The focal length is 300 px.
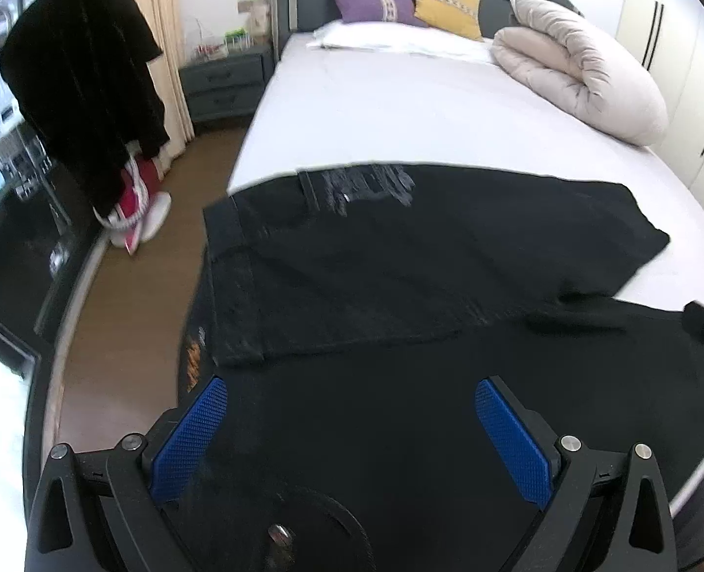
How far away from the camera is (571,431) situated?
0.603ft

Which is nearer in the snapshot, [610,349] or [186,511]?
[186,511]

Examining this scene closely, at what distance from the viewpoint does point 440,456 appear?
182 mm

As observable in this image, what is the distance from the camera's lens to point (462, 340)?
0.775ft

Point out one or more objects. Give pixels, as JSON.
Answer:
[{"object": "white bed", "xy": [409, 118]}, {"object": "nightstand", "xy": [223, 88]}, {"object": "rolled beige duvet", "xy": [581, 68]}]

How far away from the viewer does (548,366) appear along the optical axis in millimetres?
222

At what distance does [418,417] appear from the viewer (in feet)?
0.650

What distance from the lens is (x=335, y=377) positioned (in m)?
0.214

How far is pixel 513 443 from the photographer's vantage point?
0.077 meters

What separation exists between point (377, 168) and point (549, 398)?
328 mm

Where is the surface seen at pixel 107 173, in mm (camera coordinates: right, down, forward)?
(-885, -417, 773)

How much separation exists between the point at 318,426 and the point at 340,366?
0.048 meters

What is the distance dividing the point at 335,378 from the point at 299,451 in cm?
6.0

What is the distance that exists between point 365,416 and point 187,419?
5.53 inches

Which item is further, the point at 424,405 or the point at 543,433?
the point at 424,405

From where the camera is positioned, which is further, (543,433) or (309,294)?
(309,294)

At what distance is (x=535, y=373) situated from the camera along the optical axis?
0.219 meters

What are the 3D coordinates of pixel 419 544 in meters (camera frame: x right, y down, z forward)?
(0.045, 0.170, 0.142)
